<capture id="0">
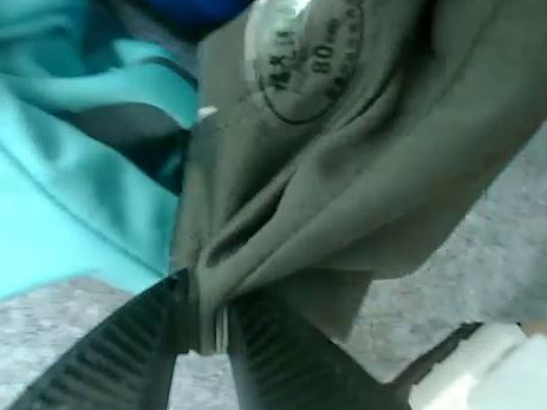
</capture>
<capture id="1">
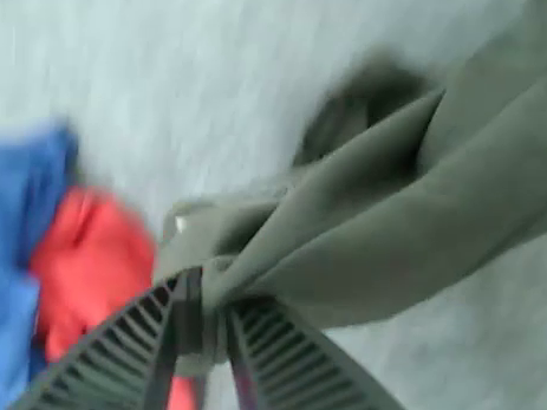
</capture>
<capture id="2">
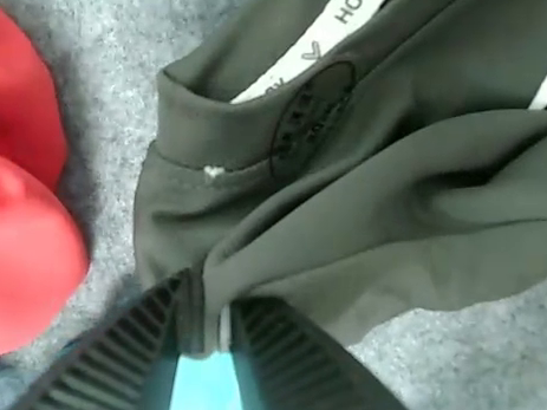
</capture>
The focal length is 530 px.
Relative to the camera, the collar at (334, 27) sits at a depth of five inches.
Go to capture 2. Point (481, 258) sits six inches from the camera.
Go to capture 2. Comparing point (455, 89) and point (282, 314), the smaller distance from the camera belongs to point (282, 314).
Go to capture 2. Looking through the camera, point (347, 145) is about six inches away.
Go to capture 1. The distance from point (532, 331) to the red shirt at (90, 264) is nine inches.
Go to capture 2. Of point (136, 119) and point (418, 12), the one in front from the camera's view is point (418, 12).
